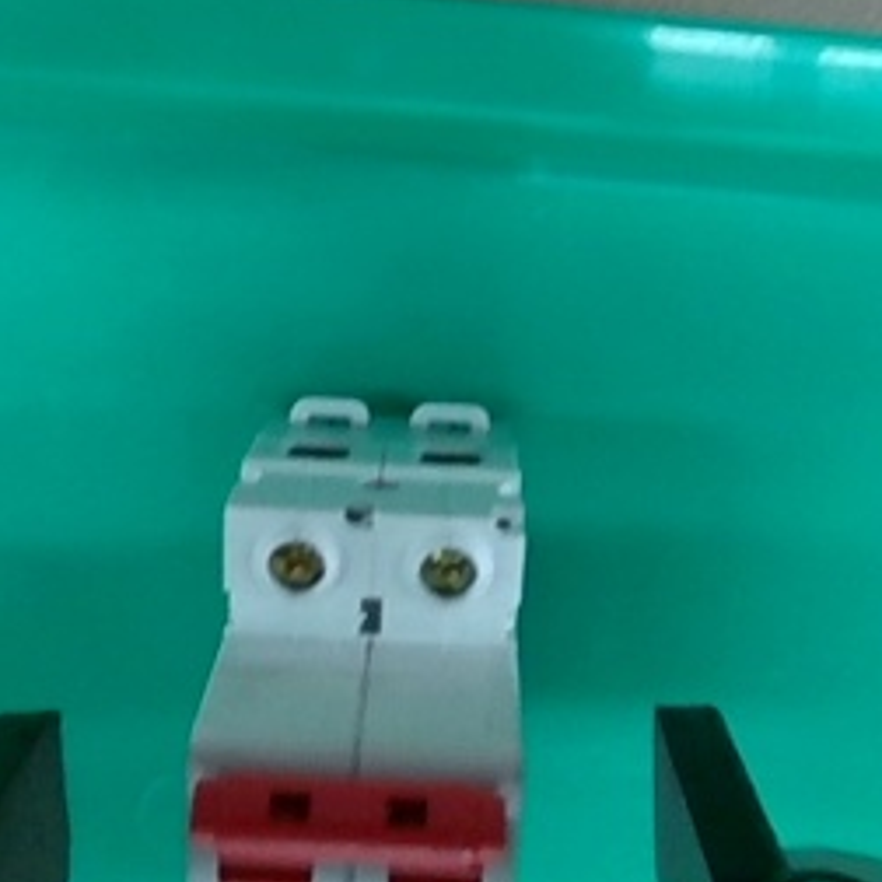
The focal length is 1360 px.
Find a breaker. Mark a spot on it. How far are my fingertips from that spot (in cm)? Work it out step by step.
Where the fingertips would meet: at (356, 761), depth ≈ 16.4 cm
Breaker: at (362, 768), depth ≈ 13.6 cm
Forward = object depth − fingertip depth = 13.6 − 16.4 = -2.8 cm
Right of the fingertips ≈ 0.2 cm
Down from the fingertips ≈ -0.9 cm
Distance = √(forward² + right² + down²) = √((-2.8)² + 0.2² + (-0.9)²) = 2.9 cm
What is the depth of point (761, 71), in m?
0.16
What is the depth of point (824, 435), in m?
0.20
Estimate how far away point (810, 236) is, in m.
0.19
